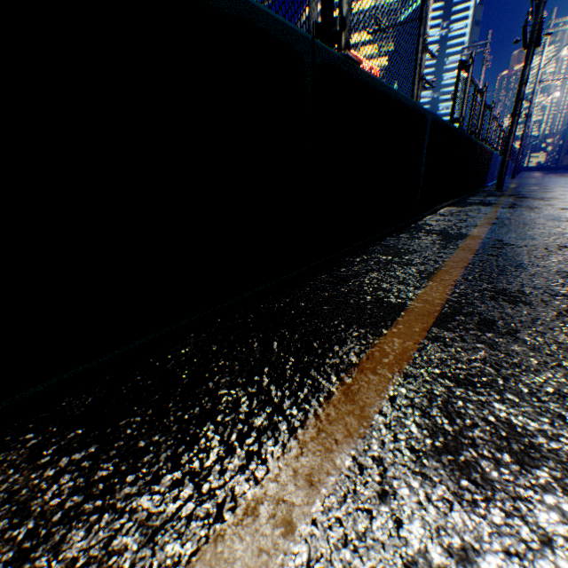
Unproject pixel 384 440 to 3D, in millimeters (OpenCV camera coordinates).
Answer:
(248, 386, 700)

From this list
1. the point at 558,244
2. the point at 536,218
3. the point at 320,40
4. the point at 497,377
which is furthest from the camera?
the point at 536,218

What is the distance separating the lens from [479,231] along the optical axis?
10.2 feet

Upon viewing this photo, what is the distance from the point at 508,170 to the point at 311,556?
36.0 metres

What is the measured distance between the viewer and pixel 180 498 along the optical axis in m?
0.59

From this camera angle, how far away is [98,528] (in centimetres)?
54

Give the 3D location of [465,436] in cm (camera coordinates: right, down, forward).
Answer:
(45, 38, 71)

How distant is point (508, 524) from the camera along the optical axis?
528 mm

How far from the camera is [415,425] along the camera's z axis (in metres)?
0.74

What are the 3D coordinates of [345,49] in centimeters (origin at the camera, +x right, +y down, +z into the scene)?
(43, -162, 196)

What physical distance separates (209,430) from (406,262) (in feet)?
6.00

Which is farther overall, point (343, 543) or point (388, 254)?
point (388, 254)

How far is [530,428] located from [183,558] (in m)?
0.84

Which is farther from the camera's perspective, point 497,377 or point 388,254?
point 388,254

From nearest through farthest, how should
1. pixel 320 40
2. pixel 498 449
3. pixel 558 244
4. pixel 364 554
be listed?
pixel 364 554 → pixel 498 449 → pixel 320 40 → pixel 558 244

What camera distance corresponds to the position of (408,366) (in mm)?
964

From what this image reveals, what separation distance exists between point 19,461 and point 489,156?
1387cm

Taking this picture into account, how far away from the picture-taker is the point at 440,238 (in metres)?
2.82

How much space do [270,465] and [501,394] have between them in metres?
0.70

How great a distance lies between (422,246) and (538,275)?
0.90 m

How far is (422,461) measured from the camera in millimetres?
648

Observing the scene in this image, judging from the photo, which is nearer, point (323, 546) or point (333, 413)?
point (323, 546)

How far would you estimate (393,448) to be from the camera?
68cm
